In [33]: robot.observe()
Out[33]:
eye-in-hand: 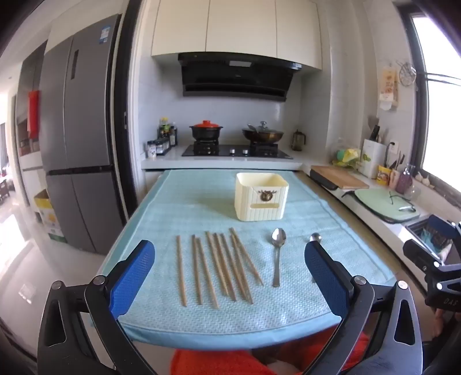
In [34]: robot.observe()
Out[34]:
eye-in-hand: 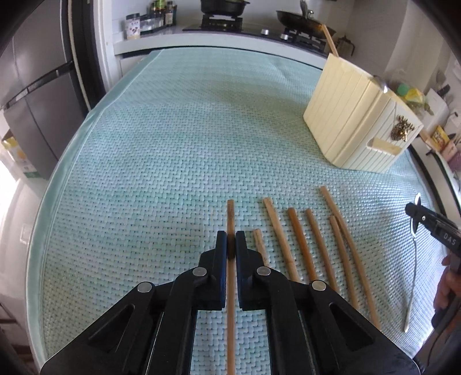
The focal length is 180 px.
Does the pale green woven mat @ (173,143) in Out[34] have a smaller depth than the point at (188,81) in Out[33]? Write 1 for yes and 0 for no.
1
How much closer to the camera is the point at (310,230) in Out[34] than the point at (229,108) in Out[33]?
49.8 inches
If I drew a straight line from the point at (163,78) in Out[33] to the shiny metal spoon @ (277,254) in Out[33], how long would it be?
60.9 inches
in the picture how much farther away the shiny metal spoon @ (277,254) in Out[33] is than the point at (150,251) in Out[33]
12.9 inches
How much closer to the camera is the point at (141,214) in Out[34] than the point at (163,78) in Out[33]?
43.0 inches
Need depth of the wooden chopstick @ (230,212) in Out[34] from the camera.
5.6 inches
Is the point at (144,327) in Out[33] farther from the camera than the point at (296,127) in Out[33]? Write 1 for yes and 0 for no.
0
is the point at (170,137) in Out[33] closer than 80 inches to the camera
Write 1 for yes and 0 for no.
1
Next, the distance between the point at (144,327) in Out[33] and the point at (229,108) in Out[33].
60.6 inches
